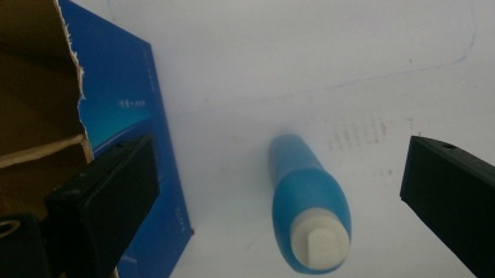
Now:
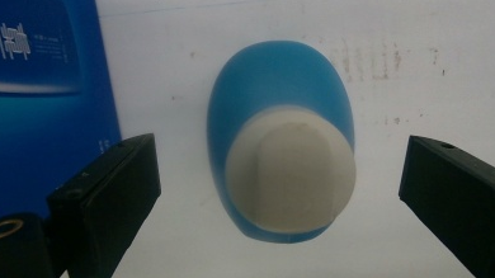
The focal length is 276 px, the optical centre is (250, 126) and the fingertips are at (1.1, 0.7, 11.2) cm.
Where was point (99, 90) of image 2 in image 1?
[171, 170]
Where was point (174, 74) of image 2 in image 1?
[223, 152]
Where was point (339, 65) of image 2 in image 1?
[341, 136]
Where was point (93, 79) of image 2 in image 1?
[167, 163]
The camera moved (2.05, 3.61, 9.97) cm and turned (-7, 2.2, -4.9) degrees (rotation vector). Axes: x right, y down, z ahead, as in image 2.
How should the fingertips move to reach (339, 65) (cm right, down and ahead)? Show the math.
Same point in image 1: (341, 136)
Lens distortion: small
Without the rotation = (341, 136) rotated by (7, -2.2, 4.9) degrees = (330, 110)
Shift in y = 110 - 65 = 45 px
Pixels from centre = 110 - 126 = -16 px
Depth = (focal length × move down - pixels from centre × move ahead) / shift = (276 × 3.61 - (-16) × 9.97) / 45 = (996.36 - (-159.52)) / 45 = 1155.88 / 45 = 25.7 cm
Right of the camera = (x - centre x) × depth / focal length = (339 - 250) × 25.7 / 276 = 8.3 cm
Down from the camera = (y - centre y) × depth / focal length = (65 - 126) × 25.7 / 276 = -5.7 cm
Offset = (right, down, depth) - fingertips = (8.3, -5.7, 25.7) - (1.1, 0.7, 11.2) = (7.2, -6.4, 14.5) cm
Between the fingers? no
